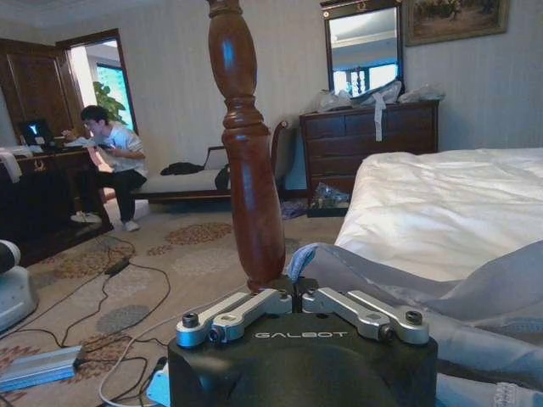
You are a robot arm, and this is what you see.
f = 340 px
(1) Need the camera-distance difference: the point at 195,83 minus the wooden post located at 248,161. [meters]
Solution: 3.15 meters
(2) Let me check the distance from the wooden post located at 248,161 to the point at 392,85. [meters]
Solution: 2.69 meters
(3) Estimate the distance between the camera and the point at 1,238. [meters]
Solution: 2.48 meters
